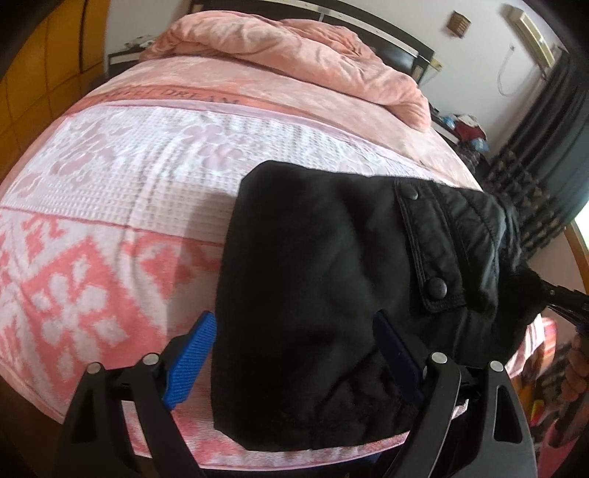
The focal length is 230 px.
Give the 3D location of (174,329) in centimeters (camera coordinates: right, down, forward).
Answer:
(-10.9, 7.3, 17.7)

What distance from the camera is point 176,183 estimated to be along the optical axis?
0.26 metres

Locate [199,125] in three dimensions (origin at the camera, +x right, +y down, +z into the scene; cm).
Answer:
(-17.4, -22.9, 34.4)

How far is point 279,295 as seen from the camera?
14.9cm

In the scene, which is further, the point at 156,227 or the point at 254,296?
the point at 156,227

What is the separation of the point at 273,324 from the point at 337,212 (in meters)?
0.10

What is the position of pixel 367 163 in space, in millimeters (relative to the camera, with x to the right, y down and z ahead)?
(154, -180, 430)

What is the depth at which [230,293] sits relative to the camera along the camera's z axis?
6.42 inches

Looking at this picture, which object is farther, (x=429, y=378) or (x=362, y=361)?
(x=362, y=361)

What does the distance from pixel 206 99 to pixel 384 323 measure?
54.9 centimetres

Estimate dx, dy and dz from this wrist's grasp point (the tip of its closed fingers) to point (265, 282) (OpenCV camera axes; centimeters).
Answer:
(-2.0, -1.2, 2.6)

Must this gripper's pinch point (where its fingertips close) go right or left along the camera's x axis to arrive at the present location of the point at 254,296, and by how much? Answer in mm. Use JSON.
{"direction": "left", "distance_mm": 27}

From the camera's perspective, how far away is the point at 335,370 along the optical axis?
123 millimetres

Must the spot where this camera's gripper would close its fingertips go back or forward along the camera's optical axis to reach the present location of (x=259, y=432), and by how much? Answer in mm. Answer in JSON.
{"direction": "back", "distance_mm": 26}

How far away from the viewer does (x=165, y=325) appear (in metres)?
0.17

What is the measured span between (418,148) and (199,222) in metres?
0.74

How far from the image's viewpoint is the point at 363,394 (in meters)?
0.11

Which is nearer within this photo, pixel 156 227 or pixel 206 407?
pixel 206 407

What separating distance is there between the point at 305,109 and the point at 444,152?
70.3cm

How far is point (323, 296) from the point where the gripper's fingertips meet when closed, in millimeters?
28

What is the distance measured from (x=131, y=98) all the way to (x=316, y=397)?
2.175 ft

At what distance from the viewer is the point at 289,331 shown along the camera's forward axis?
0.14 m

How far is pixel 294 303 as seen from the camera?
14.5 cm

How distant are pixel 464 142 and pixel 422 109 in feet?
4.36

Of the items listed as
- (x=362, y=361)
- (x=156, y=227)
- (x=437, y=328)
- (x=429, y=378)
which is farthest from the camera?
(x=156, y=227)

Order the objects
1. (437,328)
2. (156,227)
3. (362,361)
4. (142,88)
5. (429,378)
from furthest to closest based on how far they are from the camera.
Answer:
1. (142,88)
2. (156,227)
3. (437,328)
4. (362,361)
5. (429,378)

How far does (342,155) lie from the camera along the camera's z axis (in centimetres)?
41.0
